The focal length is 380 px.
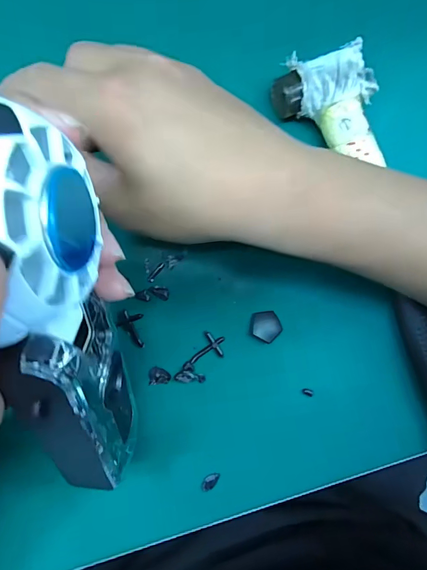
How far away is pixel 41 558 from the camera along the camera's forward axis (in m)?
0.208

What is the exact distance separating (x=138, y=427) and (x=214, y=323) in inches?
2.95

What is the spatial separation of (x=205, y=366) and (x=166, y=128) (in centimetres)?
13.6

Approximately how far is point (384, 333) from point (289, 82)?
6.47 inches

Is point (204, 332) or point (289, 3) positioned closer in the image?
point (204, 332)

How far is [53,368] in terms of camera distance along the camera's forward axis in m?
0.120

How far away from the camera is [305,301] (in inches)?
9.42

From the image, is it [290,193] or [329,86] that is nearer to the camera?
[290,193]

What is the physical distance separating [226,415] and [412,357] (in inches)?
4.83

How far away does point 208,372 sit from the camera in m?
0.231

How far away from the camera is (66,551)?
0.213m

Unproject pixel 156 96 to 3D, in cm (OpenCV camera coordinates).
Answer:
(-2.4, -7.7, 15.5)

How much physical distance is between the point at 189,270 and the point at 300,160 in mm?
93

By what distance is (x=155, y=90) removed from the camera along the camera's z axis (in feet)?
0.507

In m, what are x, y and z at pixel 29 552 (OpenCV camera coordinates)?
(-0.100, 0.145, 0.205)

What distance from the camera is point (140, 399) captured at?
223 mm

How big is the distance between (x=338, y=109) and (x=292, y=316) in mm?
124

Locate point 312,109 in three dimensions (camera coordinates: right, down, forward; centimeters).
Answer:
(5.9, -10.3, 22.4)

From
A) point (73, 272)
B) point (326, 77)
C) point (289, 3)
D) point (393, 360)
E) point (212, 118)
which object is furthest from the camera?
point (289, 3)

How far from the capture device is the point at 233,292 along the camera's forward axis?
9.23 inches

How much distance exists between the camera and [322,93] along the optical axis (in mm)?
217

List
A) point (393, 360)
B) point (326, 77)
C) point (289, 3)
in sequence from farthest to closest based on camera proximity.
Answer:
point (289, 3), point (393, 360), point (326, 77)

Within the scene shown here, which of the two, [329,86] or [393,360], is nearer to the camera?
[329,86]
